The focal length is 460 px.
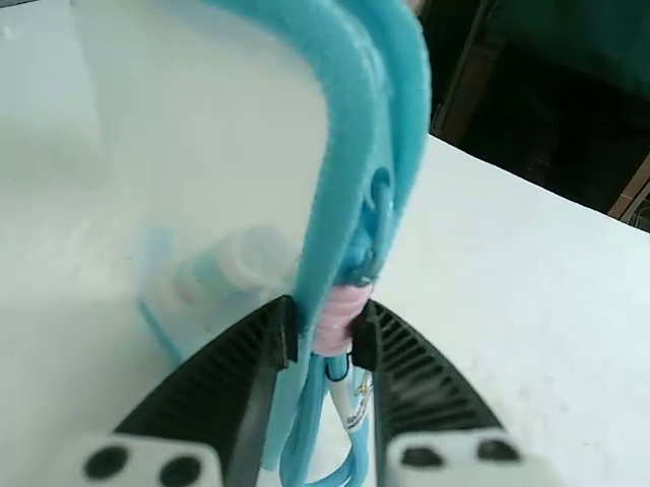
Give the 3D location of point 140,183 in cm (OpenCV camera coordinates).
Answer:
(-15.6, -4.9, 37.0)

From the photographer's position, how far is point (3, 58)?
1.549ft

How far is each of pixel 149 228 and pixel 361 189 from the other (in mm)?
264

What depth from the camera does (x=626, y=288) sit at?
37.4 cm

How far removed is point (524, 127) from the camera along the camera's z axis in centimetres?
129.1

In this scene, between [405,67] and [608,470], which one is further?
[608,470]

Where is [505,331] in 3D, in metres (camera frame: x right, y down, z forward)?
(0.118, 0.060, 0.317)

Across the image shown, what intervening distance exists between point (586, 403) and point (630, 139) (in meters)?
1.11

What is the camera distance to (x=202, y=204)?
0.37 m

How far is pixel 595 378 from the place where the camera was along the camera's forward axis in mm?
300

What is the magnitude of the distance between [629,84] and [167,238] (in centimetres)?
117.4

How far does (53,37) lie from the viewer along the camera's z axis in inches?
20.75

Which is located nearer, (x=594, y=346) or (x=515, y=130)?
(x=594, y=346)

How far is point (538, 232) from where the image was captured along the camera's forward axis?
0.41 m

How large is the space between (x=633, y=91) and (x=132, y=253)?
3.939 ft

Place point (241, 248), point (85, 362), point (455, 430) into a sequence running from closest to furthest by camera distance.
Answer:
point (455, 430) → point (85, 362) → point (241, 248)

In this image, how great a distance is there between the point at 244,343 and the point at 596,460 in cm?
24.7

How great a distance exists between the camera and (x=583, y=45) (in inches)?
43.17

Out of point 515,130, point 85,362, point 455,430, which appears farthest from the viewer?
point 515,130

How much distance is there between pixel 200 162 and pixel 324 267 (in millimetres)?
315

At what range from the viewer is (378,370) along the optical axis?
4.06 inches

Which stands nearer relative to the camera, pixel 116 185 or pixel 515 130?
pixel 116 185

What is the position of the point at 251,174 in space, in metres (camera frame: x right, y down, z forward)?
(-0.074, -0.062, 0.408)
